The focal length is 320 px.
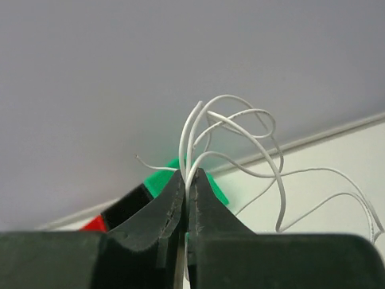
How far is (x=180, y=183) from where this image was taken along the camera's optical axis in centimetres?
12.2

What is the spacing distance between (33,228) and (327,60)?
0.960 meters

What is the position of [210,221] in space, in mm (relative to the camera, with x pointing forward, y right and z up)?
(86, 5, -21)

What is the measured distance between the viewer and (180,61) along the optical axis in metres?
0.647

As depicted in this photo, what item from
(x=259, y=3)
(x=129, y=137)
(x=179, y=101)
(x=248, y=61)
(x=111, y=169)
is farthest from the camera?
(x=111, y=169)

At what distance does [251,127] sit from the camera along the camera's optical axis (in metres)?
0.737

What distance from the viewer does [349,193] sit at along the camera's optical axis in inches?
22.29

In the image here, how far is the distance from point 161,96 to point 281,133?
0.294 m

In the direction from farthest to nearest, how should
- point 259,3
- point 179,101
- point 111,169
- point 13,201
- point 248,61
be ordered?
point 13,201
point 111,169
point 179,101
point 248,61
point 259,3

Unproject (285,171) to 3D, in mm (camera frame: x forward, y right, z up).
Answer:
(683, 205, -59)

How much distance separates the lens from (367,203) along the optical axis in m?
0.532

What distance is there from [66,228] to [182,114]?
484 millimetres

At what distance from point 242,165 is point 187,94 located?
0.223 meters

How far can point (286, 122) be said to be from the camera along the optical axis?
0.722 m

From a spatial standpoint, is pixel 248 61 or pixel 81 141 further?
pixel 81 141

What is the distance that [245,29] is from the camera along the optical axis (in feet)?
1.971

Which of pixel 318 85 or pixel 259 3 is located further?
pixel 318 85

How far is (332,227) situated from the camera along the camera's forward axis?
1.749 feet

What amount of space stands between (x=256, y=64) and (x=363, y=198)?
12.83 inches

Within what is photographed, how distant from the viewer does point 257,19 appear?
586mm

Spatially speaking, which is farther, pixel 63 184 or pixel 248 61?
pixel 63 184

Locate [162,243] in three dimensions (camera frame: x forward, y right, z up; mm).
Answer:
(68, -6, -21)

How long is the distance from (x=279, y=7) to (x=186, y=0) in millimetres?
174
